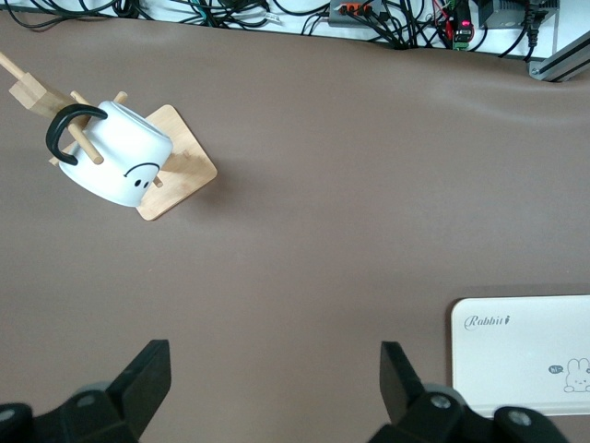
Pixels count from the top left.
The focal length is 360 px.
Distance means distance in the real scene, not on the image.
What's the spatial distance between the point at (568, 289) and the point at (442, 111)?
It comes to 41.5cm.

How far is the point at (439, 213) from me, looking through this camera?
That's 67.0cm.

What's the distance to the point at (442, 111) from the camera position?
That's 67.5cm.

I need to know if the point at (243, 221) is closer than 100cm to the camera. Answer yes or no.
yes

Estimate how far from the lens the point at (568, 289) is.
Depth: 67.4cm.

